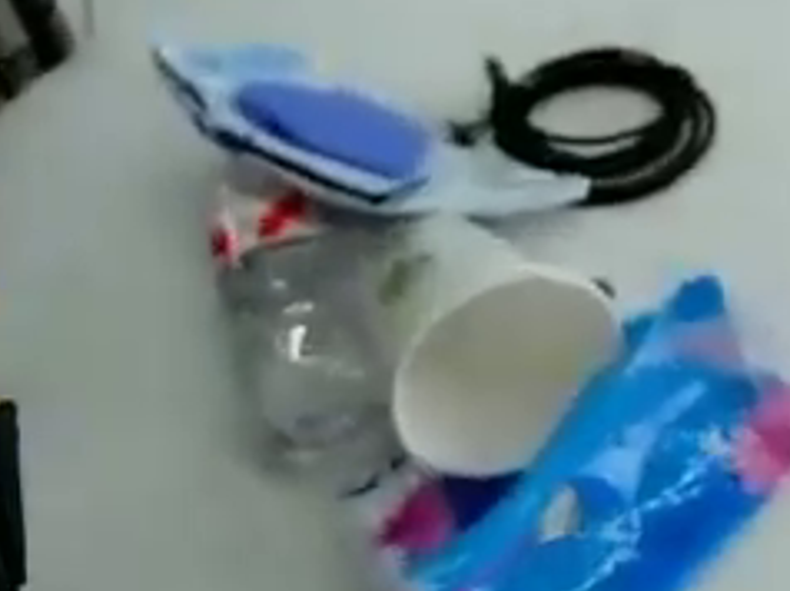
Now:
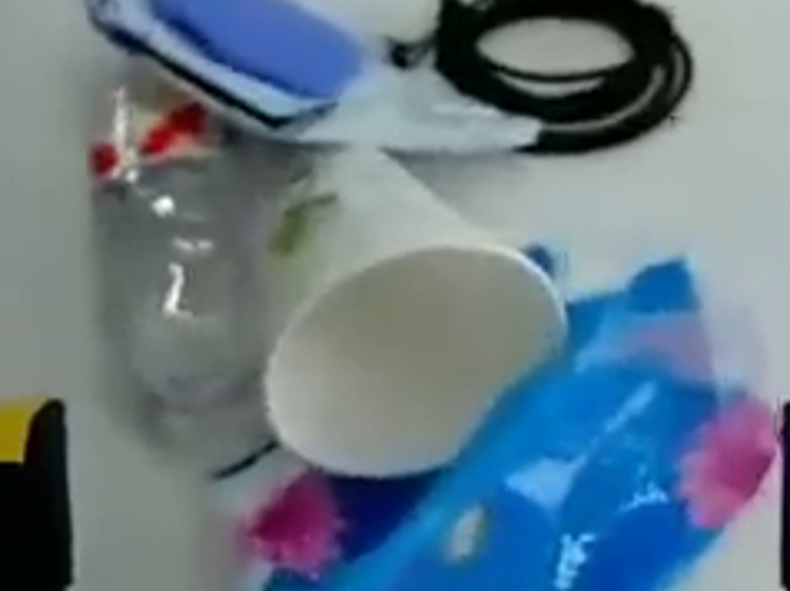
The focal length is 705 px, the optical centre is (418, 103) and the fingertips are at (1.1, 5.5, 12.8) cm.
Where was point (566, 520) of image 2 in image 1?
[639, 498]
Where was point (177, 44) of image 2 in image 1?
[276, 142]
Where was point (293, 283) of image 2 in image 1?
[404, 325]
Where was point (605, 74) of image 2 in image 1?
[641, 132]
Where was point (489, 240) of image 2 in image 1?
[555, 275]
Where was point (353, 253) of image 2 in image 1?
[449, 296]
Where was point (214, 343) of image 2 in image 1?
[338, 383]
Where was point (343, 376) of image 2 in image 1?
[451, 395]
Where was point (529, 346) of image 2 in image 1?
[593, 357]
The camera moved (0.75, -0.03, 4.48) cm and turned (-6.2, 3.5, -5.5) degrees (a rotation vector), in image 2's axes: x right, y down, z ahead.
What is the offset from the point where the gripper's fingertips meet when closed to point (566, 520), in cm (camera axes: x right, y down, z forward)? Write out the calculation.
Same point in image 1: (639, 498)
Lens distortion: too large to triangulate
Estimated depth ~ 13.9 cm
Right of the camera ~ 3.4 cm
Down from the camera ~ 9.6 cm
From the fingertips = (right, down, depth) - fingertips = (3.4, 9.6, 13.9) - (1.1, 5.5, 12.8) = (2.3, 4.1, 1.1) cm
Would closing now pinch that exact spot? no
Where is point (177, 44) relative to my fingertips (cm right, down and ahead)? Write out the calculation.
Same point in image 1: (276, 142)
Lens distortion: too large to triangulate
Estimated depth ~ 23.4 cm
Right of the camera ~ -8.4 cm
Down from the camera ~ -2.0 cm
From the fingertips = (right, down, depth) - fingertips = (-8.4, -2.0, 23.4) - (1.1, 5.5, 12.8) = (-9.5, -7.5, 10.6) cm
Would closing now pinch that exact spot? no
